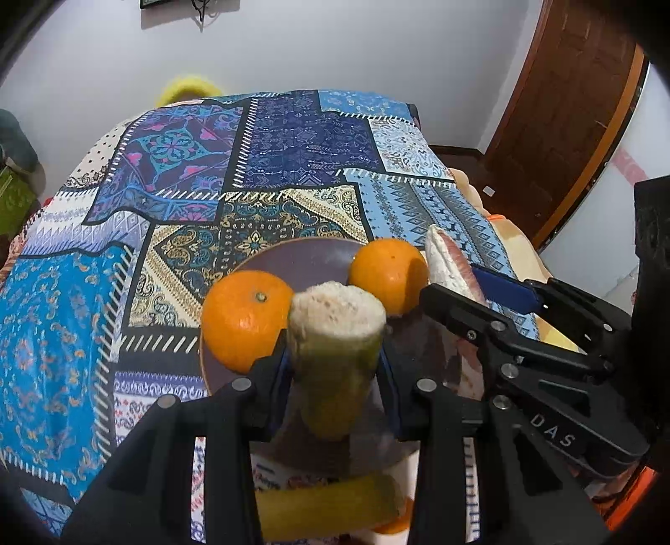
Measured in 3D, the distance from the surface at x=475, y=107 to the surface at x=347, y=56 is 1099 mm.
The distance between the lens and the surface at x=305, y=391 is 102 mm.
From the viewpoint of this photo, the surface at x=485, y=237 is 287 mm away.
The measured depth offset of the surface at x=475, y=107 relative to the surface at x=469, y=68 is 298 mm.
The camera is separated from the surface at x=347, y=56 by 913 mm.
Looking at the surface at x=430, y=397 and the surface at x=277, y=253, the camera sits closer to the surface at x=430, y=397.
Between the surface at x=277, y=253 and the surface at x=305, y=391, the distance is 138 mm.
